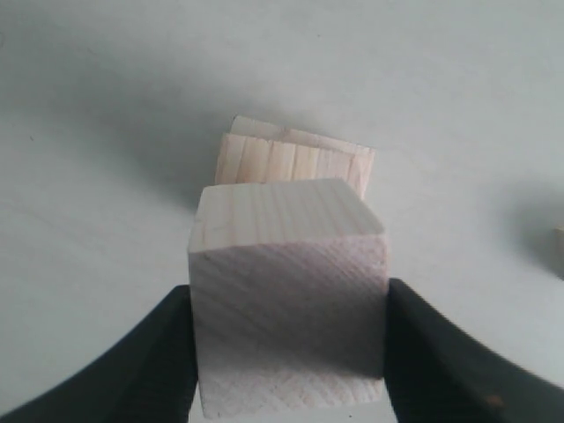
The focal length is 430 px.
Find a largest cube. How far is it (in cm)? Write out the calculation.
Location: (288, 279)
Endpoints: (192, 303), (386, 290)
Size in pixels = sqrt((386 - 192)^2 + (303 - 290)^2) = 194 px
Actual size ≈ 4.7 cm
Distance = focal length * actual size / size in pixels = 430 * 4.7 / 194 = 10.4 cm
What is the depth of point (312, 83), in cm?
31.0
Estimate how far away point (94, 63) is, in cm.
32.4
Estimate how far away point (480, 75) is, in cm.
30.0
